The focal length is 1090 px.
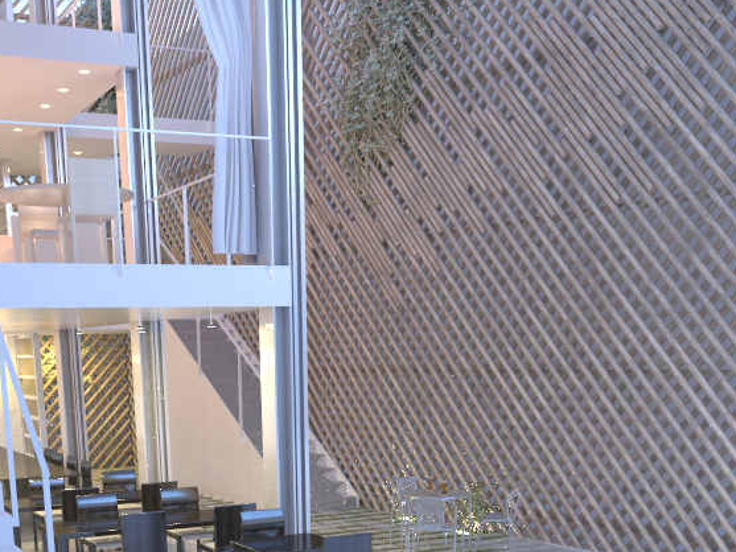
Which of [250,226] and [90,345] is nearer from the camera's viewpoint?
[250,226]

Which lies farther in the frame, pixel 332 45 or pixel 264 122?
pixel 332 45

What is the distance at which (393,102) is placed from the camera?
714 cm

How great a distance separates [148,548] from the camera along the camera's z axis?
435 centimetres

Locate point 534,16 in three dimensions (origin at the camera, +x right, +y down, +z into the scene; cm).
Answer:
(82, -121, 625)

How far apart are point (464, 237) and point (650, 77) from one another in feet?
4.39

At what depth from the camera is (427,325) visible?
6816 mm

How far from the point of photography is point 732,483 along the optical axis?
197 inches

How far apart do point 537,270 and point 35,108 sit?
3.44 m

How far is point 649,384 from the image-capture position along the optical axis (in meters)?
5.45

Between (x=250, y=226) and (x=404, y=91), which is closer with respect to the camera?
(x=250, y=226)

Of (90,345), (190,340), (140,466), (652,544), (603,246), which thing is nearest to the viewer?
(652,544)

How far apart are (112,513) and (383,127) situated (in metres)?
3.21

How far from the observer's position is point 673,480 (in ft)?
17.3

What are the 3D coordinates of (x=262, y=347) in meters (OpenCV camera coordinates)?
(-0.46, 0.31, 4.92)

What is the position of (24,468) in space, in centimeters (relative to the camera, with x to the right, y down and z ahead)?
(-213, 113, 665)

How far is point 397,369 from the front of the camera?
277 inches

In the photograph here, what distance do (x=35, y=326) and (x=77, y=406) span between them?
1120mm

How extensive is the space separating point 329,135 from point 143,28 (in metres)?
1.53

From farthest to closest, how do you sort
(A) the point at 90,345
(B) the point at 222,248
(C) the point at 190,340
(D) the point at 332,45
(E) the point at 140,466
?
(A) the point at 90,345 → (C) the point at 190,340 → (D) the point at 332,45 → (E) the point at 140,466 → (B) the point at 222,248

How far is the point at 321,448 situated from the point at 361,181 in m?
1.75

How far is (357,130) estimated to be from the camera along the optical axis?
24.3 feet

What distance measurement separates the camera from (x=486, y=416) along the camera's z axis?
20.9ft
